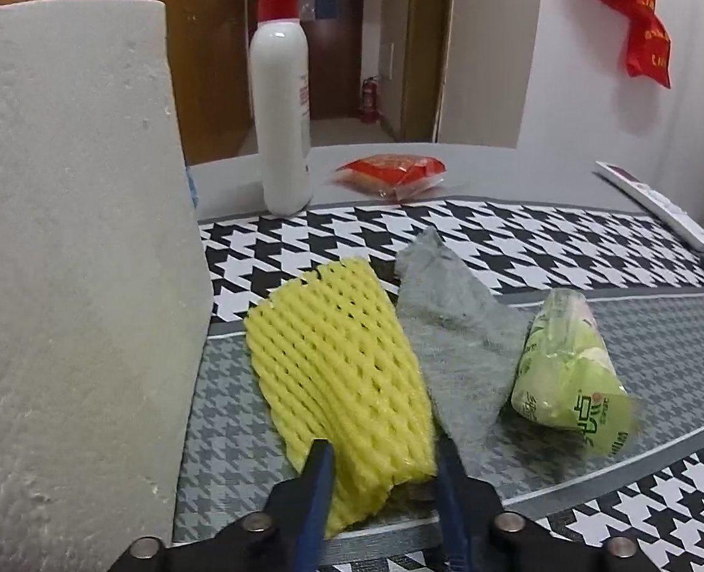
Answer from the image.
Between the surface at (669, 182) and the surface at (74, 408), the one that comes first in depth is the surface at (74, 408).
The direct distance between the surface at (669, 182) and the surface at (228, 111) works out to 2655 mm.
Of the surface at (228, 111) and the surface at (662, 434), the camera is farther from the surface at (228, 111).
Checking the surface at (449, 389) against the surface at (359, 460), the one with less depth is the surface at (359, 460).
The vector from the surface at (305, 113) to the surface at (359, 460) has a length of 231 mm.
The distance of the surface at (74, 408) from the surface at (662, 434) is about 227 mm.
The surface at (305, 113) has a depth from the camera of 250 mm.
